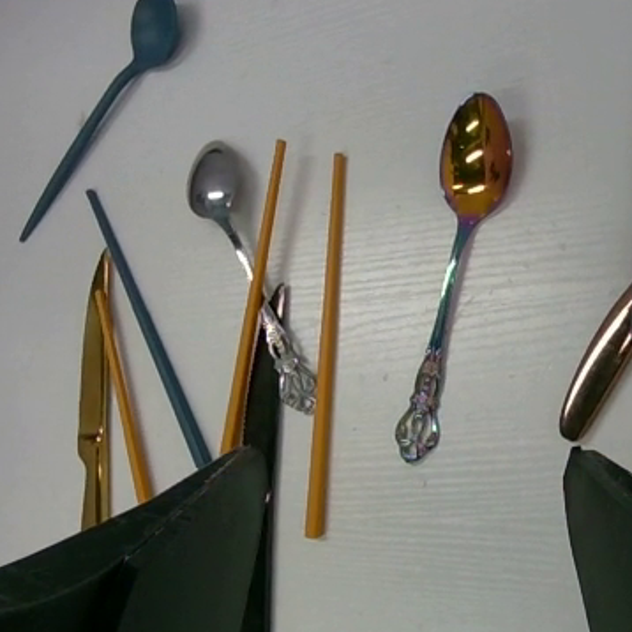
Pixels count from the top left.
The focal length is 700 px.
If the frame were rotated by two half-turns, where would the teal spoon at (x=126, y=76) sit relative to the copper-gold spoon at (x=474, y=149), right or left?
Left
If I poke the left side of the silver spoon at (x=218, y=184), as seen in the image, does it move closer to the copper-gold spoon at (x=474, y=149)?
Yes
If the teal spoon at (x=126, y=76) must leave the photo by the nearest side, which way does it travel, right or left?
Left
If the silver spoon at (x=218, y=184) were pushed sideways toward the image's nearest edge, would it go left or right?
Left
